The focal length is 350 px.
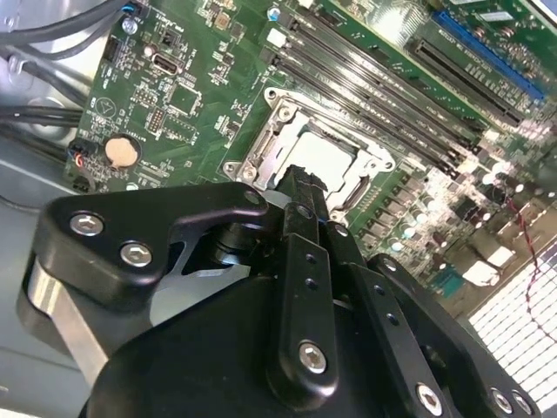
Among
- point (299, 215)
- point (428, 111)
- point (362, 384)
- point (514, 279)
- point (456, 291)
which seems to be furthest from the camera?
point (456, 291)

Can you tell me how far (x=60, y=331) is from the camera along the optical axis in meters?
0.07

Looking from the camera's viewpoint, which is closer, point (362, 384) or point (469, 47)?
point (362, 384)

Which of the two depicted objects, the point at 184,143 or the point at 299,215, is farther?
the point at 184,143

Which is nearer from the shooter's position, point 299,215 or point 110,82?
point 299,215

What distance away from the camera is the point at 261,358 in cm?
6.6

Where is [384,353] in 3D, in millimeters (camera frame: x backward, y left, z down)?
(-72, -22, 31)

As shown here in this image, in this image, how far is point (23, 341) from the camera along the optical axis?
14.1 cm

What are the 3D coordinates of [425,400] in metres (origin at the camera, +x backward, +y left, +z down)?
(-0.064, -0.028, 0.036)

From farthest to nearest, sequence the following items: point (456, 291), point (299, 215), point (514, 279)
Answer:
point (456, 291) > point (514, 279) > point (299, 215)

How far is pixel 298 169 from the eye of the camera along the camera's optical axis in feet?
0.55

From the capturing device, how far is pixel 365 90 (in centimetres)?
21.2

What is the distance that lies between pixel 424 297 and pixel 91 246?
0.09 metres

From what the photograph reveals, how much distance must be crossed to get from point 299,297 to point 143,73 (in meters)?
0.18

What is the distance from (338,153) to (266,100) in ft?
0.19

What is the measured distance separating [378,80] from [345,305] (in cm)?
16.1

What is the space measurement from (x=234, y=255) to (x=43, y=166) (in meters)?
0.20

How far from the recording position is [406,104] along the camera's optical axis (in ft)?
0.71

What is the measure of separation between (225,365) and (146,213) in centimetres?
4.0

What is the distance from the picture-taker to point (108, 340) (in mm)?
62

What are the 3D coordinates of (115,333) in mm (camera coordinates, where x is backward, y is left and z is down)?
(-64, 30, 24)

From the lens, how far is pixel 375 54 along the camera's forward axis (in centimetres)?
19.4

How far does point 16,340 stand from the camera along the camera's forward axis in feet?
0.46
